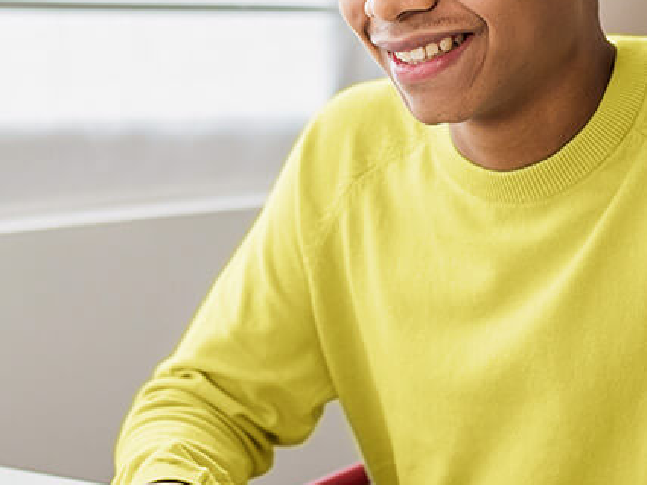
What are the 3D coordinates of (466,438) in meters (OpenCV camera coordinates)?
(0.12, 0.16, 1.39)

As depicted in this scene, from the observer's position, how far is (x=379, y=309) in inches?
56.1

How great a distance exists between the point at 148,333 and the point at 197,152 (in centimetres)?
33

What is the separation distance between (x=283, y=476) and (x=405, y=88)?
3.89 feet

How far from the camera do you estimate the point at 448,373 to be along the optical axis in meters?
1.39

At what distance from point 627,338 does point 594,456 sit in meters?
0.10

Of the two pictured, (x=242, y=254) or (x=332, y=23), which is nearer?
(x=242, y=254)

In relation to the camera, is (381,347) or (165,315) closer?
(381,347)

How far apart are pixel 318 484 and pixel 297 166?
0.29m

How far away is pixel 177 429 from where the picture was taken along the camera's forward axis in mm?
1340

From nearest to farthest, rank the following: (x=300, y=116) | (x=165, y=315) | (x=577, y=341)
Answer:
1. (x=577, y=341)
2. (x=165, y=315)
3. (x=300, y=116)

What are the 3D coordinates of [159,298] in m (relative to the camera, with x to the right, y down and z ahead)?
(-0.21, 0.07, 2.14)

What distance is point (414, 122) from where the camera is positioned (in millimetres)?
1476

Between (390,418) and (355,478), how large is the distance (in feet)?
0.40

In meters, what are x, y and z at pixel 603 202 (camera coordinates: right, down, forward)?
(0.22, -0.03, 1.34)

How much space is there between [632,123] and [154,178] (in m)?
1.04

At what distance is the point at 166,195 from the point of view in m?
2.29

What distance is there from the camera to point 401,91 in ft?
4.37

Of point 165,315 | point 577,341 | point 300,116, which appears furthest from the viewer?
point 300,116

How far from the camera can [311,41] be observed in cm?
259

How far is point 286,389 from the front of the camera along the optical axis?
1.47m

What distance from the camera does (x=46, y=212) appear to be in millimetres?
2084
